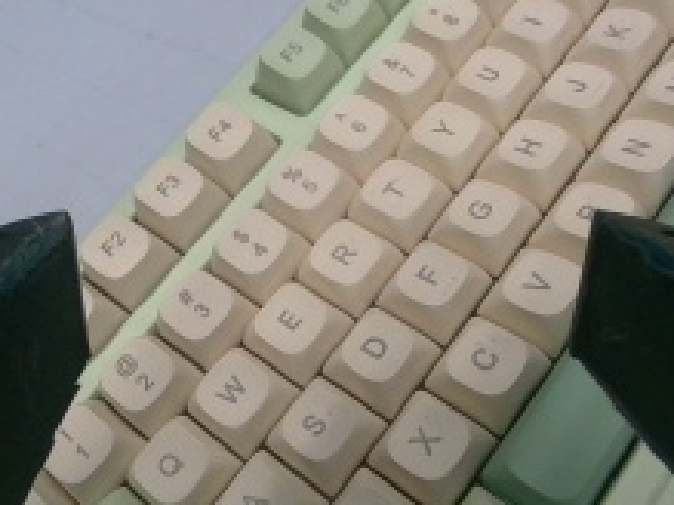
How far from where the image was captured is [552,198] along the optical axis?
0.146 meters

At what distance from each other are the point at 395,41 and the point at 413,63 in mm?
15

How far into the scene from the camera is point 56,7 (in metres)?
0.289

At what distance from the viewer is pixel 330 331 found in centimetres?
13.8

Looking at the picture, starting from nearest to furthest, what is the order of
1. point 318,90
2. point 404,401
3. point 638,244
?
point 638,244
point 404,401
point 318,90

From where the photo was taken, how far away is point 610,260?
0.095 meters

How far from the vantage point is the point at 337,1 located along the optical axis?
0.588 feet

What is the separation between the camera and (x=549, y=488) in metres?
0.112

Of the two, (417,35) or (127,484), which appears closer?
(127,484)

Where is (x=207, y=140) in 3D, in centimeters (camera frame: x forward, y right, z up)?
(16.4, -3.2, 2.7)

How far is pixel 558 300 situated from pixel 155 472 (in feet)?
0.278

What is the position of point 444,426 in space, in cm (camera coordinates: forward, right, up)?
(12.1, 1.9, -3.2)

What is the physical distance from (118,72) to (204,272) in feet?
0.460

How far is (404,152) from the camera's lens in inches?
6.14

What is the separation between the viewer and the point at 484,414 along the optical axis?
0.123 meters

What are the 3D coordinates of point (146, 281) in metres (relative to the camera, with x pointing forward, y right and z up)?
(0.153, -0.044, -0.007)

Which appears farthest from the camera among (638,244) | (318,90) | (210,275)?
(318,90)

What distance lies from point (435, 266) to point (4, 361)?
87 mm

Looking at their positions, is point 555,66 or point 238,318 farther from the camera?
point 555,66

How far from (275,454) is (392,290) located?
4.1 cm

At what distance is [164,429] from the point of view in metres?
0.132
